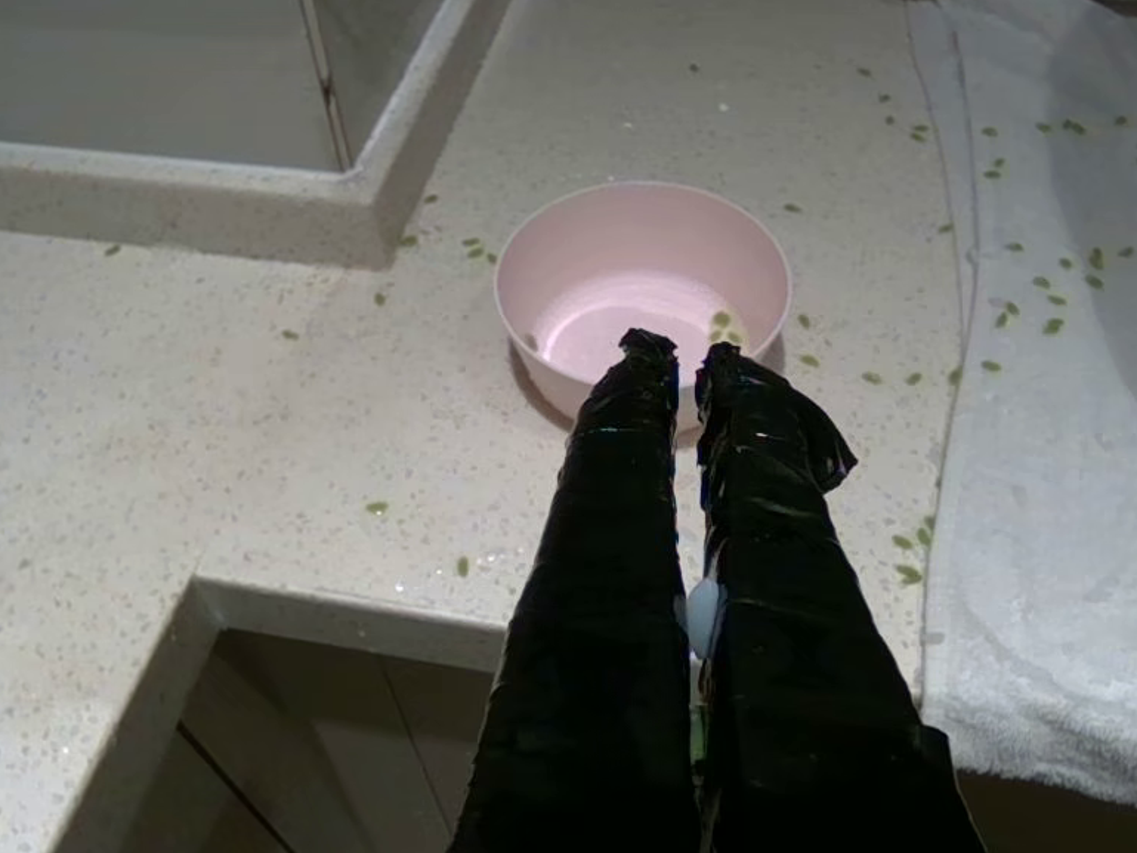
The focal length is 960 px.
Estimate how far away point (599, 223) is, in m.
0.44
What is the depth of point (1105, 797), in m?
0.33
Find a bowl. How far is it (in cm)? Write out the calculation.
Location: (643, 281)
Opposite edges: (503, 324), (780, 248)
Size in the image = sqrt((780 - 503)^2 + (324 - 248)^2) = 287 px
True size: about 12.4 cm
Distance from the camera = focal length * true size / size in the image = 960 * 12.4 / 287 = 41.5 cm
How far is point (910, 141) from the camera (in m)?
0.54
